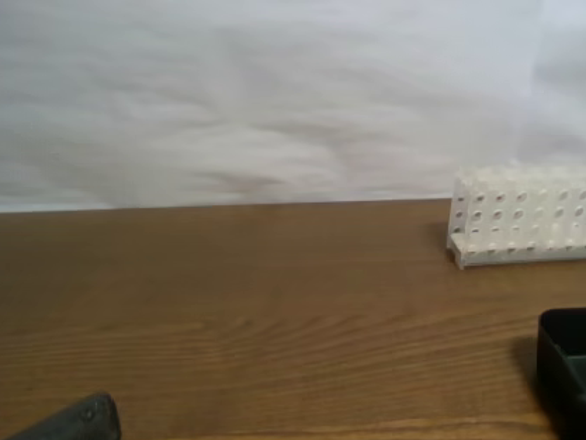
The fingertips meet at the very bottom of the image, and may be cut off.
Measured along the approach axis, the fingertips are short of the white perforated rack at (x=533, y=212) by 14.5 inches.
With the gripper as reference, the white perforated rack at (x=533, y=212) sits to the right.
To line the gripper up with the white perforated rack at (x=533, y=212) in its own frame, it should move 7.4 inches to the right and 3.6 inches down.
